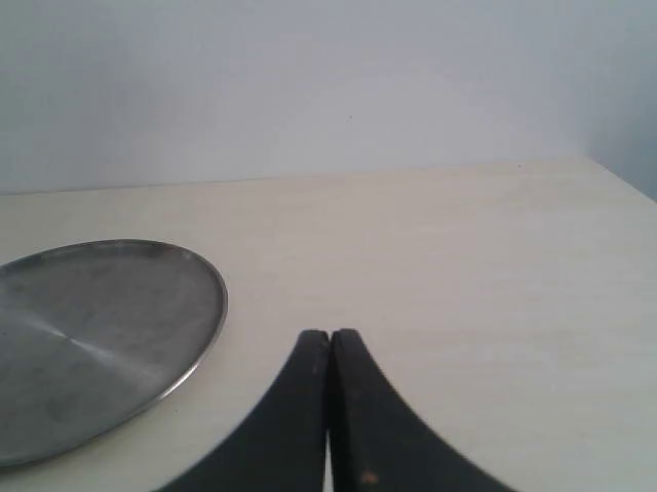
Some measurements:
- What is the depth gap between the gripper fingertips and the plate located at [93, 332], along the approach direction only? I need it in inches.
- 11.8 inches.
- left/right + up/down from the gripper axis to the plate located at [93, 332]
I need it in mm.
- 208 millimetres left, 177 millimetres down.
